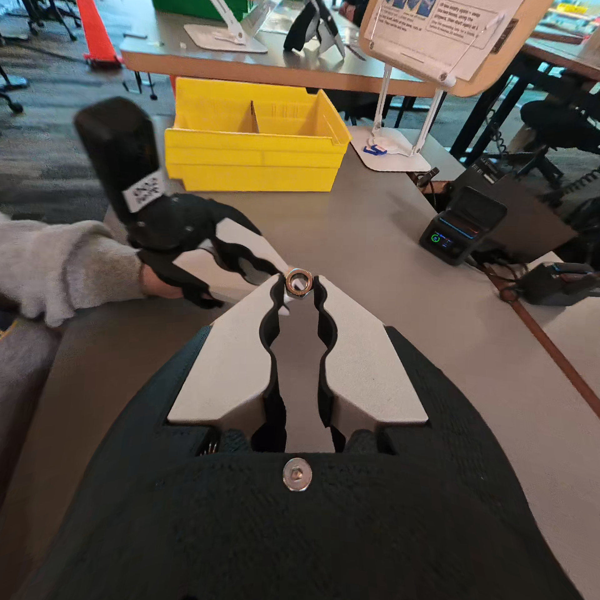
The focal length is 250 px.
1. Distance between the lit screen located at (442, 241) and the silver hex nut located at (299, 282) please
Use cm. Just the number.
34.2
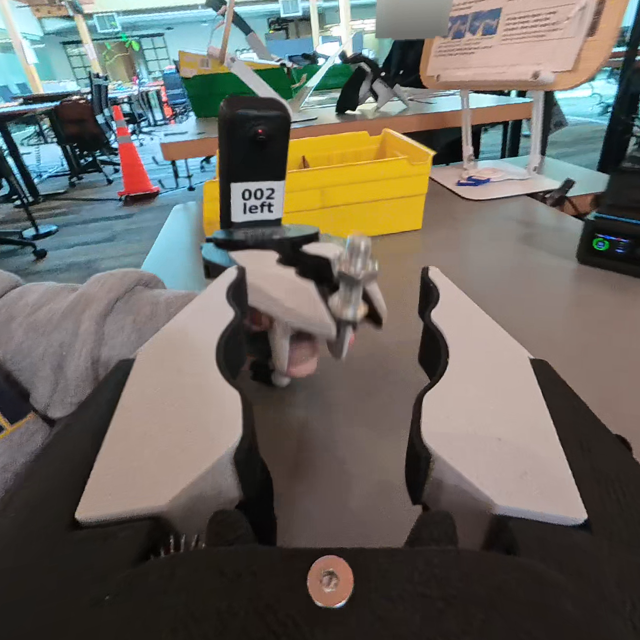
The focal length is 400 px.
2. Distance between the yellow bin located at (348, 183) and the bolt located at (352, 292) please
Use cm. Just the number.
36.3
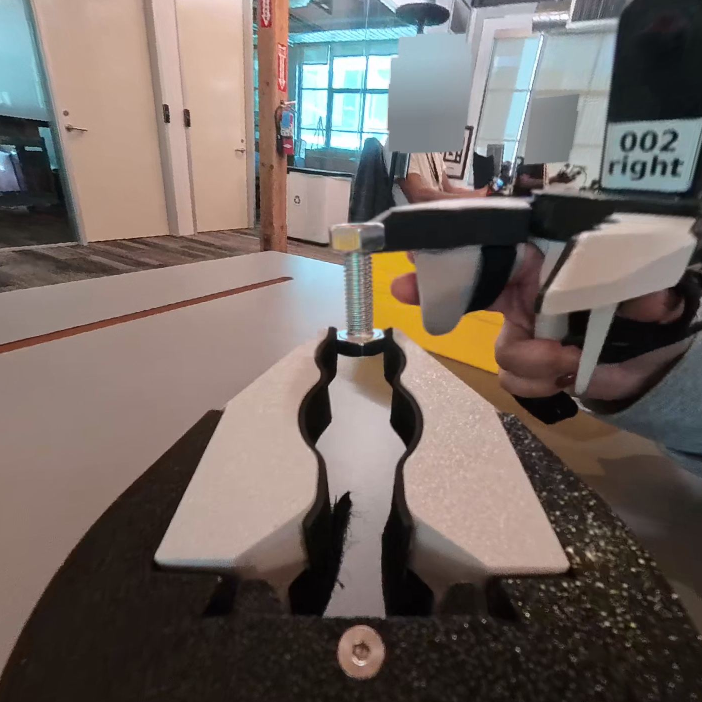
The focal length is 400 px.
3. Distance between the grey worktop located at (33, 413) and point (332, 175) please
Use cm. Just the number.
457.2
